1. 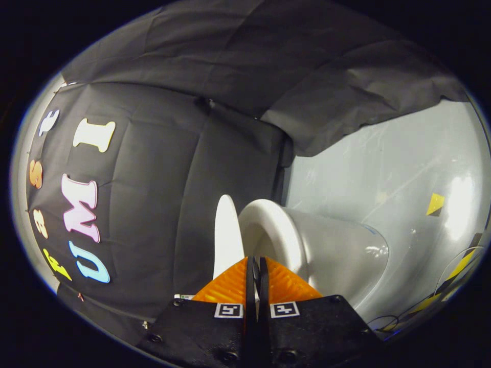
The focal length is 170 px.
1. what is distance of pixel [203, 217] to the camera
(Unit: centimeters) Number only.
72.5
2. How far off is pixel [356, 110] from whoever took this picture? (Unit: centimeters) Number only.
43.0
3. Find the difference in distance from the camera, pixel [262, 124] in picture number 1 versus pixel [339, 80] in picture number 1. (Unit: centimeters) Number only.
40.7
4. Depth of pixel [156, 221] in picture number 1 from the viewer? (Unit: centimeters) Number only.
65.8
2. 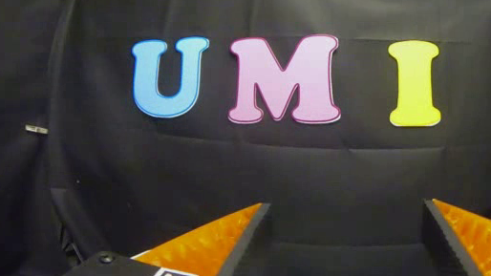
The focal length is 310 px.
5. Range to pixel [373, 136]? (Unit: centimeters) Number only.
86.0
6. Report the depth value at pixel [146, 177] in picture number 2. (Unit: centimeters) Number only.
113.1
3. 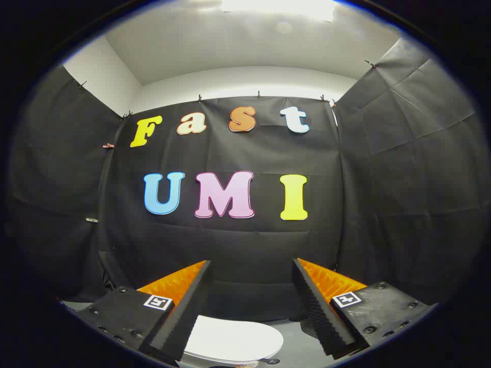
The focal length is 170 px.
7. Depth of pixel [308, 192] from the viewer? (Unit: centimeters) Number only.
92.8
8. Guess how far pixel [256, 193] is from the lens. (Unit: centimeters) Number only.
95.3
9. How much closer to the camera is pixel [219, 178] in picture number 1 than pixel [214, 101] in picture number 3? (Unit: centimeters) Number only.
48.6
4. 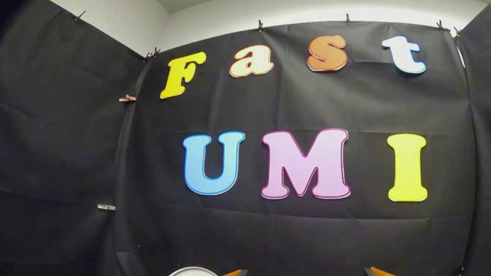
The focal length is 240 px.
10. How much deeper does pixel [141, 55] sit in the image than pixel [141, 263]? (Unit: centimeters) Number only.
70.3
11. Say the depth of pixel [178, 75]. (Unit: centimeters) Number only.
140.5
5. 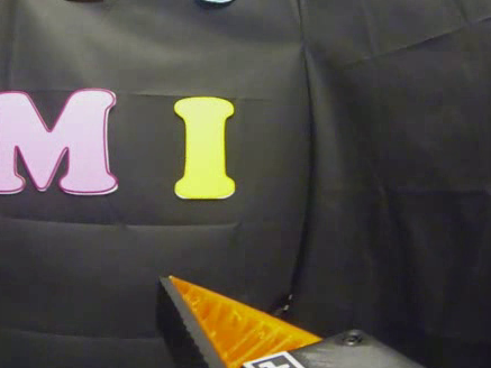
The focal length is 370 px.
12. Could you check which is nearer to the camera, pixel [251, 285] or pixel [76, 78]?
pixel [76, 78]
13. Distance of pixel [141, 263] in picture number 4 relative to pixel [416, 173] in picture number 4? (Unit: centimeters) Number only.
150.1
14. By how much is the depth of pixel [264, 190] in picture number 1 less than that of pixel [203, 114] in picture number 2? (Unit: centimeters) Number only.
21.5
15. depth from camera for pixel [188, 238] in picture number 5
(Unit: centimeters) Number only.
93.1
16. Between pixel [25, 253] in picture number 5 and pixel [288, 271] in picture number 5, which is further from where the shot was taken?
pixel [288, 271] in picture number 5
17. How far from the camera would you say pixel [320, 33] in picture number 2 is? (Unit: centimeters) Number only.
90.3
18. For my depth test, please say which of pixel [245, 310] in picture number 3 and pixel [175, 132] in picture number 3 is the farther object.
pixel [175, 132] in picture number 3
